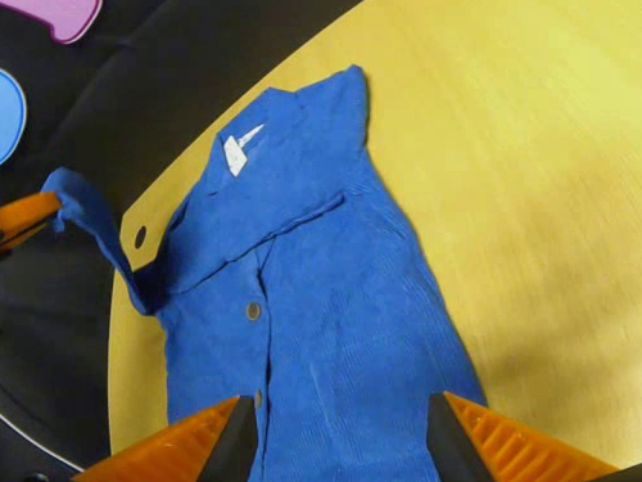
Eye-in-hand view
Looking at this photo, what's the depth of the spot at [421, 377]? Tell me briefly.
The camera is separated from the spot at [421, 377] by 28.6cm.
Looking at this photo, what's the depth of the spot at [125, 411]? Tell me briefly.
The camera is separated from the spot at [125, 411] by 65.8cm.
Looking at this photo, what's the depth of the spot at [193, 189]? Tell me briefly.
The camera is separated from the spot at [193, 189] by 69.4cm.
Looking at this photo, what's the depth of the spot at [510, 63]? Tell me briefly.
The camera is separated from the spot at [510, 63] by 33.2cm.
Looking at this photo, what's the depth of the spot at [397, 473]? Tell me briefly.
The camera is separated from the spot at [397, 473] by 26.6cm.
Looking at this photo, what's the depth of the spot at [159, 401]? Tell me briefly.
The camera is separated from the spot at [159, 401] by 57.3cm.
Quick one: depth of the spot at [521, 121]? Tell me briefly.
The spot at [521, 121] is at a depth of 30.8cm.
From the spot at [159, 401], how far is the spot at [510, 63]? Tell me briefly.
As the crow flies, the spot at [159, 401] to the spot at [510, 63] is 69.6cm.
